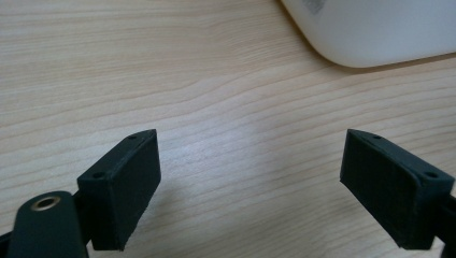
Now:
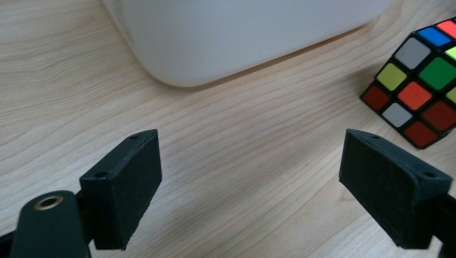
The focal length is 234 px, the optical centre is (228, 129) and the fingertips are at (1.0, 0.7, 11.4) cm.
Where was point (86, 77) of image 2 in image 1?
[245, 41]
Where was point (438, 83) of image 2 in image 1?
out of view
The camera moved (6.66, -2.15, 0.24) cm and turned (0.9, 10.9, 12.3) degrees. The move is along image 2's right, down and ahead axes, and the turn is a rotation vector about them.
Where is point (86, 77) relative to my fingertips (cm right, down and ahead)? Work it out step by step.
In image 1: (245, 41)
Lens distortion: small
With the camera's turn undone = (245, 41) rotated by (-0.9, -10.9, -12.3) degrees = (182, 47)
Shift in x = 182 - 86 = 96 px
Pixels from centre = 182 - 228 = -46 px
Depth = (focal length * move right - pixels from centre * move ahead) / shift = (234 * 6.66 - (-46) * 0.24) / 96 = (1558.44 - (-11.04)) / 96 = 1569.48 / 96 = 16.3 cm
Right of the camera = (x - centre x) * depth / focal length = (86 - 228) * 16.3 / 234 = -9.9 cm
Down from the camera = (y - centre y) * depth / focal length = (77 - 129) * 16.3 / 234 = -3.6 cm
From the fingertips = (right, down, depth) - fingertips = (-9.9, -3.6, 16.3) - (1.0, 0.7, 11.4) = (-10.9, -4.3, 4.9) cm
Would the fingertips close on that exact spot? no
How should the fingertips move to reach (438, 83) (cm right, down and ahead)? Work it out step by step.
In image 1: out of view, so can't triangulate
Depth by eye ≈ 13.5 cm
Right of the camera = (x - centre x) * depth / focal length = (438 - 228) * 13.5 / 234 = 12.1 cm
Down from the camera = (y - centre y) * depth / focal length = (83 - 129) * 13.5 / 234 = -2.7 cm
From the fingertips = (right, down, depth) - fingertips = (12.1, -2.7, 13.5) - (1.0, 0.7, 11.4) = (11.1, -3.4, 2.1) cm
Would the fingertips close on that exact spot? no
